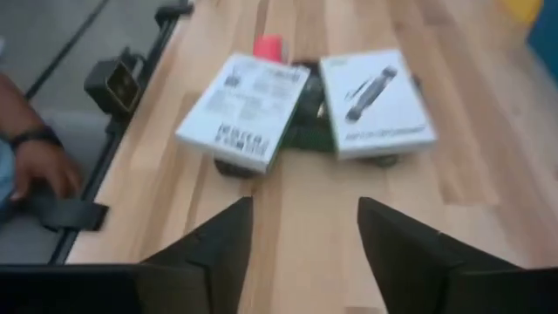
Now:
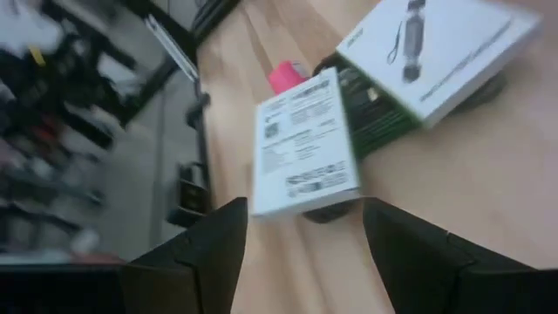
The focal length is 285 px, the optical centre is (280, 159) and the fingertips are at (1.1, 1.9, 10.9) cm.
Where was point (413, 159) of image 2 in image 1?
[315, 172]
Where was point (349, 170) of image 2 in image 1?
[270, 149]
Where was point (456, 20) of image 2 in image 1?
[400, 103]
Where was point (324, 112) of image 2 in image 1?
[281, 98]
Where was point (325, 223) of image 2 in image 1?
[223, 176]
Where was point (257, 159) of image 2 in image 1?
[206, 94]
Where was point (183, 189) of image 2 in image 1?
[118, 71]
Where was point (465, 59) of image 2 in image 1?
[387, 131]
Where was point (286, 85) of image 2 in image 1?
[267, 55]
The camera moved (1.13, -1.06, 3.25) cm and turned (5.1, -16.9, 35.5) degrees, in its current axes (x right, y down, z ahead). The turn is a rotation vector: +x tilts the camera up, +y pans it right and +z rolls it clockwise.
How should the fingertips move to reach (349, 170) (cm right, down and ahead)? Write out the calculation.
In image 1: (270, 149)
Lens distortion: small
Without the rotation = (270, 149) rotated by (-5.1, 16.9, -35.5) degrees = (354, 155)
Disparity in y = 155 - 170 = -15 px
Pixels from centre = 155 - 159 = -4 px
Depth = (focal length * move down - pixels from centre * move ahead) / disparity = (285 * (-1.06) - (-4) * 3.25) / (-15) = (-302.1 - (-13)) / (-15) = -289.1 / (-15) = 19.3 cm
Right of the camera = (x - centre x) * depth / focal length = (349 - 280) * 19.3 / 285 = 4.7 cm
Down from the camera = (y - centre y) * depth / focal length = (170 - 159) * 19.3 / 285 = 0.7 cm
From the fingertips = (right, down, depth) - fingertips = (4.7, 0.7, 19.3) - (1.1, 1.9, 10.9) = (3.6, -1.2, 8.4) cm
Would closing now pinch that exact spot? no
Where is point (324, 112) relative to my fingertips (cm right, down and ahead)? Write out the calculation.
In image 1: (281, 98)
Lens distortion: small
Without the rotation = (281, 98) rotated by (-5.1, 16.9, -35.5) degrees = (332, 107)
Disparity in x = 332 - 324 = 8 px, too small to triangulate
Estimated depth ≈ 22.4 cm
Right of the camera = (x - centre x) * depth / focal length = (324 - 280) * 22.4 / 285 = 3.5 cm
Down from the camera = (y - centre y) * depth / focal length = (112 - 159) * 22.4 / 285 = -3.7 cm
From the fingertips = (right, down, depth) - fingertips = (3.5, -3.7, 22.4) - (1.1, 1.9, 10.9) = (2.4, -5.6, 11.5) cm
Would closing now pinch that exact spot? no
